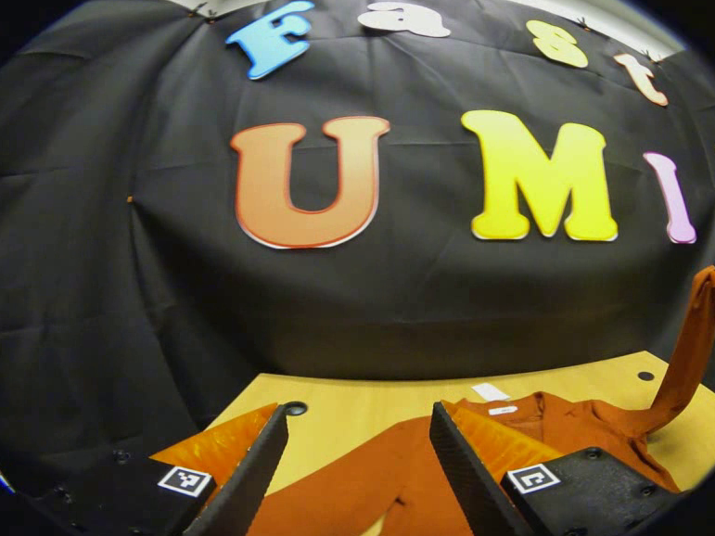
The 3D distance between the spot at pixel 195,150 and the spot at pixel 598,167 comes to 91.3 centimeters.
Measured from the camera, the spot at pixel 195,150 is 56.6 centimeters away.
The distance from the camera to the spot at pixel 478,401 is 51.2 centimeters.
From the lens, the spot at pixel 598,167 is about 46.1 centimeters away.
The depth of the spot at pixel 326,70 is 54.1 centimeters.
